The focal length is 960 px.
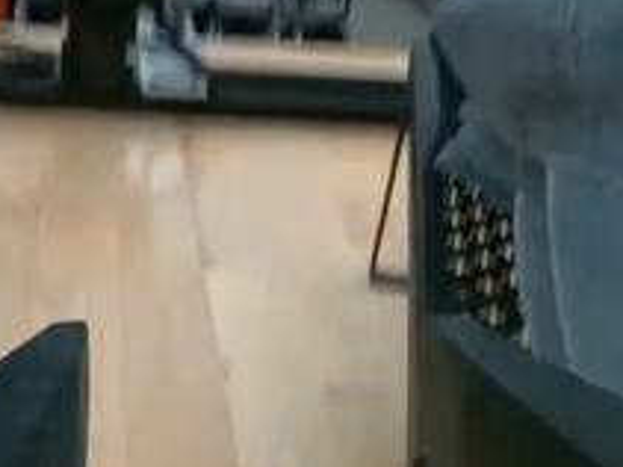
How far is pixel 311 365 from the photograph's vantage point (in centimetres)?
48.1

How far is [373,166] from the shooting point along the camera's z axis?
700 millimetres

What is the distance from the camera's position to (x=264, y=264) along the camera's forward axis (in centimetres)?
55.9

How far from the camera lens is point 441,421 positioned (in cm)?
10.3

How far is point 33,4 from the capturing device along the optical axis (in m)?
2.321

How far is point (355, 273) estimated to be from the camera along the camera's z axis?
0.566 meters

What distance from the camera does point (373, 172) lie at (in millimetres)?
695

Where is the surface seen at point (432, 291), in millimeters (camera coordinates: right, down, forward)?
(34, 17, 293)

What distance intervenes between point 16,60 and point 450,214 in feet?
1.658

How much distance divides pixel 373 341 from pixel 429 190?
177 millimetres

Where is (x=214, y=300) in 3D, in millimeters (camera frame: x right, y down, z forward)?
(-54, 36, 516)

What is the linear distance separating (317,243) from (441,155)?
241 millimetres

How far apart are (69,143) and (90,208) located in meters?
0.096

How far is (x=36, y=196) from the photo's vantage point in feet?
1.921

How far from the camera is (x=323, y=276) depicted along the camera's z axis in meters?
0.556

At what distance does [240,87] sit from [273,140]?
0.242ft

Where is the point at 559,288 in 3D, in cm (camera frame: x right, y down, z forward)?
(6.2, 1.4, 25.7)
